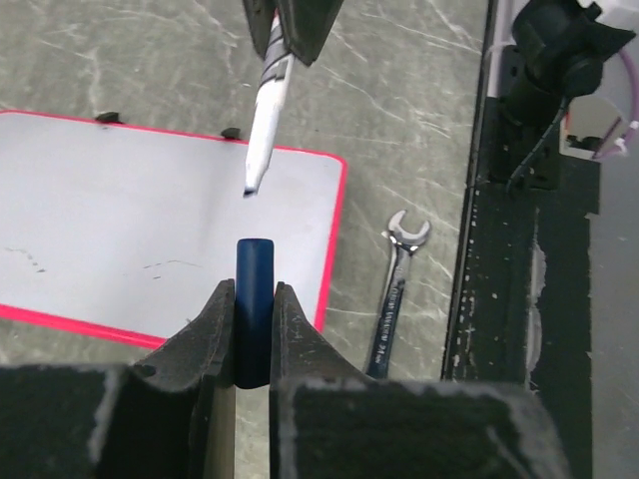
Estimate the distance between the camera and the dark blue marker cap near (255,269).
A: 12.2 cm
B: 43.7 cm
C: 23.0 cm
A
Estimate the distance between the camera and pixel (432,341).
A: 19.2 cm
B: 8.9 cm
C: 41.6 cm
C
Estimate the distance between the camera and pixel (465,29).
A: 58.4 cm
B: 37.0 cm
C: 92.2 cm
A
